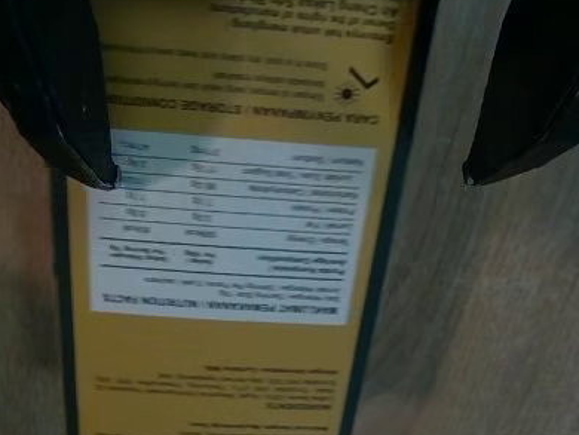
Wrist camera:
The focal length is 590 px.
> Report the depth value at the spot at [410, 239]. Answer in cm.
approximately 21.5 cm
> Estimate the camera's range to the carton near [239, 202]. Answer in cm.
approximately 12.9 cm
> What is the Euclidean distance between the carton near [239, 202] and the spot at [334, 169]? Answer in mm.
approximately 22 mm
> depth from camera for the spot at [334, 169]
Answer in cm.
approximately 12.8 cm
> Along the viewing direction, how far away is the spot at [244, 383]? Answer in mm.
approximately 147 mm
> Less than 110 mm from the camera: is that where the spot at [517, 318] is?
no
